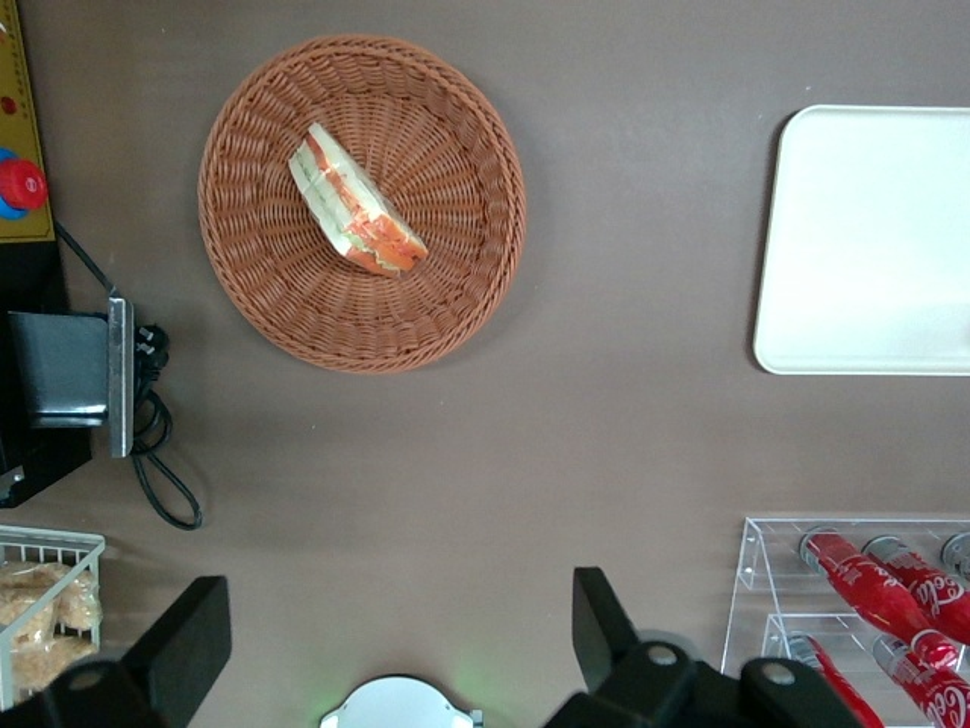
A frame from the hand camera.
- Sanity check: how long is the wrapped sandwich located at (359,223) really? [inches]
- Around 5.6 inches
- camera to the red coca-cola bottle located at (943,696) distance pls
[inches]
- Around 20.7 inches
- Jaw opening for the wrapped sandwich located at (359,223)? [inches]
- Around 2.2 inches
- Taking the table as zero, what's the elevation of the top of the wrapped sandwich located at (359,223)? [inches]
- Around 4.9 inches
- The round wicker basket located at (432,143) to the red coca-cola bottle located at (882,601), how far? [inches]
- Around 24.2 inches
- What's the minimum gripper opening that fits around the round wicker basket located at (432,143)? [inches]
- Around 11.4 inches
